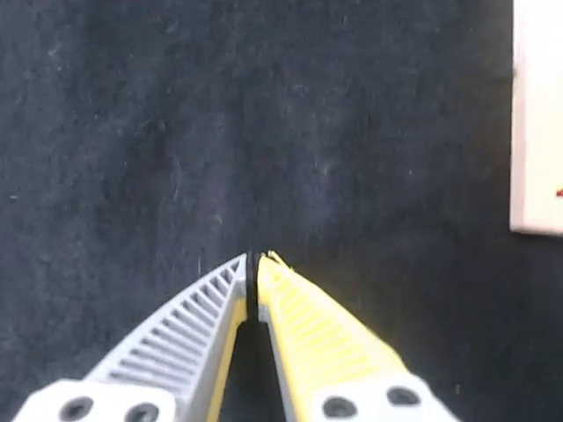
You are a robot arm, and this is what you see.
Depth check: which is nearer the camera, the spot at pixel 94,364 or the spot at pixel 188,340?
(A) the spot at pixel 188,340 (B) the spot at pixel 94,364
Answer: A
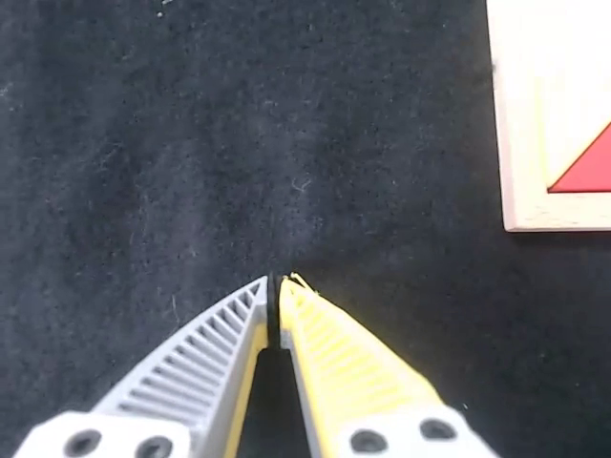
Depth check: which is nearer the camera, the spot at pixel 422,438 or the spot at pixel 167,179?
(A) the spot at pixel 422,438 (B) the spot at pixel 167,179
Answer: A
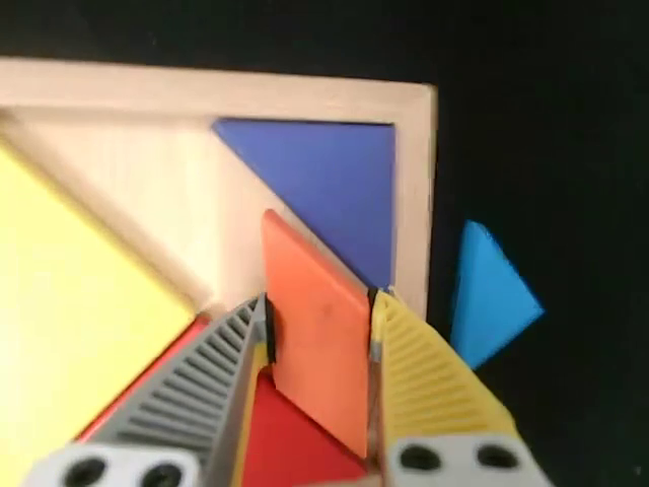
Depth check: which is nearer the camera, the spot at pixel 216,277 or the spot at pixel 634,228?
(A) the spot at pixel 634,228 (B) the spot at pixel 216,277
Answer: B
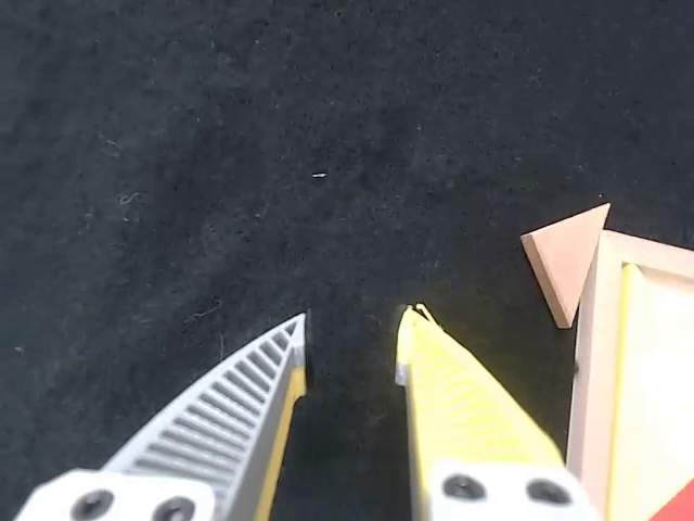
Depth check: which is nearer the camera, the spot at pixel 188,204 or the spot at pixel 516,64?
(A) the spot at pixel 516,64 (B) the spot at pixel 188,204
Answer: B
